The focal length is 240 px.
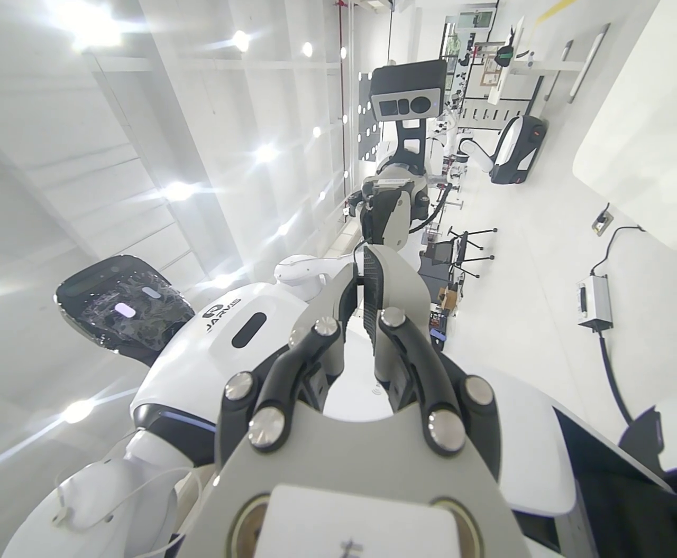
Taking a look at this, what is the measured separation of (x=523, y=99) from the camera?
9.974 ft

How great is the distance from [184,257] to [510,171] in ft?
15.950

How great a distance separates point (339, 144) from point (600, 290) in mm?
7229

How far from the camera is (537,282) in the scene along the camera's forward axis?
206.4 centimetres

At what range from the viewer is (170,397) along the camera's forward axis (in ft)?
1.074

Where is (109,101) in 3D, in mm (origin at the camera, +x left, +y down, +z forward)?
(2846, -1828, 2682)

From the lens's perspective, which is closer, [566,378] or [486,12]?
[566,378]

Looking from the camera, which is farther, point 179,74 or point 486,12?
point 486,12

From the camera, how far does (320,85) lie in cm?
580.0

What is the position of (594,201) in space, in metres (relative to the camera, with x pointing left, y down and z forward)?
(-1.600, -0.404, 1.600)

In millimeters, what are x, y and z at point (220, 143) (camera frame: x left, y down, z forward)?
(2246, -1906, 3821)

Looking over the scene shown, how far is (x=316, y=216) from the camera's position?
272.12 inches

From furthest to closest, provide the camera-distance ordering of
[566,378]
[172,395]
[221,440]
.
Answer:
[566,378], [172,395], [221,440]

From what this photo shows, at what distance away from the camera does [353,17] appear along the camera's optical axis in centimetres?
618.3

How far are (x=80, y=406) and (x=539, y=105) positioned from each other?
22.074ft

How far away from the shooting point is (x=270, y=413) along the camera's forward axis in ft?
0.219

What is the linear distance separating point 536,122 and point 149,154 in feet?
15.504

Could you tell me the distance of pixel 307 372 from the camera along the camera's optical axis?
8.3 centimetres

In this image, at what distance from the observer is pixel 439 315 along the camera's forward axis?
4950mm

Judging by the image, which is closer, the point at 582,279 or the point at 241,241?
the point at 582,279

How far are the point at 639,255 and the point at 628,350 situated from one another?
0.465m

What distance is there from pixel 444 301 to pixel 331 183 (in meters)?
4.836

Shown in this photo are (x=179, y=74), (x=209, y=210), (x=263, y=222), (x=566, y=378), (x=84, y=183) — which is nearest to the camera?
(x=566, y=378)
